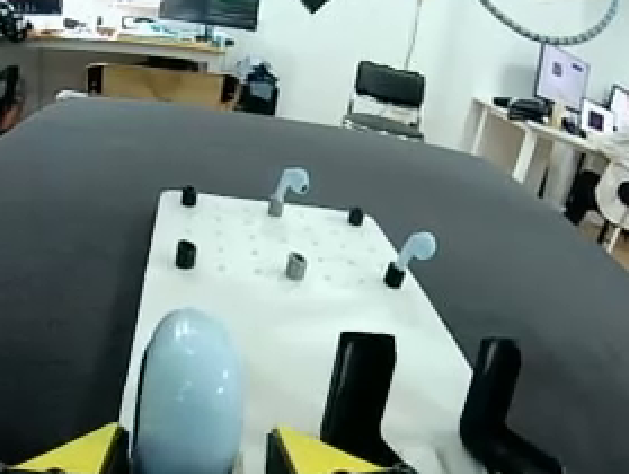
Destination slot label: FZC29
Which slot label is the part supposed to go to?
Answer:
FZC29
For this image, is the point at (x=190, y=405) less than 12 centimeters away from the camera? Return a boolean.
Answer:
True
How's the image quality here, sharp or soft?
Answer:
Bright but a bit soft
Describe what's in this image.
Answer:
A white board with black and grey pegs, two of them holding light blue hooked pieces, sits on a dark grey surface in a room with desks, chairs and monitors, with a pale blue rounded object, black upright parts and yellow gripper tips up close.
